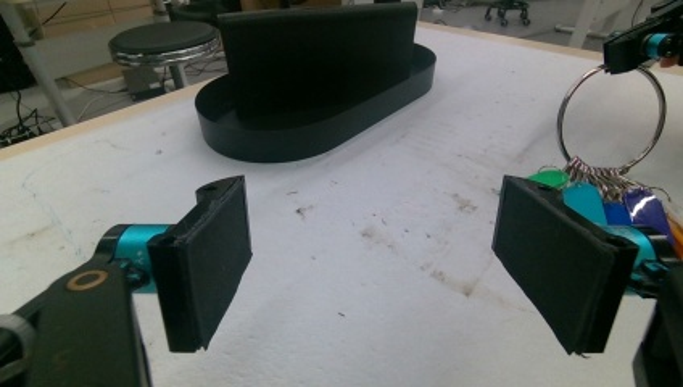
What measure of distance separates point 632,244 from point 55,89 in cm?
184.7

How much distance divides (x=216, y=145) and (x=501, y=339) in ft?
0.836

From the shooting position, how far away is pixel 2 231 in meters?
0.234

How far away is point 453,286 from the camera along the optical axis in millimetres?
196

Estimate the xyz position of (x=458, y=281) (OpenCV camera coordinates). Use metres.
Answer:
(0.066, 0.050, 0.199)

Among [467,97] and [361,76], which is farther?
[467,97]

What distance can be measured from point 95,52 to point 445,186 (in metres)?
1.832

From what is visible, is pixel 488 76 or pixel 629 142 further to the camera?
pixel 488 76

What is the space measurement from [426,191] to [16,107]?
2.294 meters

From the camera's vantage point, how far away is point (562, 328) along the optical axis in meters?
0.078

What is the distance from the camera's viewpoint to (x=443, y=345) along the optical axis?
0.169 meters

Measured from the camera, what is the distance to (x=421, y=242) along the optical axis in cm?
22.1

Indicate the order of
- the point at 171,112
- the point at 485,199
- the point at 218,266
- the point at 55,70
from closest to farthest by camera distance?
the point at 218,266
the point at 485,199
the point at 171,112
the point at 55,70

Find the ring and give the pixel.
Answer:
(612, 121)

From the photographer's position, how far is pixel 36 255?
8.54 inches

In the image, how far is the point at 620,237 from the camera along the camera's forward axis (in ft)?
0.222

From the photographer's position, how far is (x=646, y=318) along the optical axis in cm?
17.9

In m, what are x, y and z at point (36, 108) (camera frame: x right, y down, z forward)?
(-1.449, -0.402, 1.645)
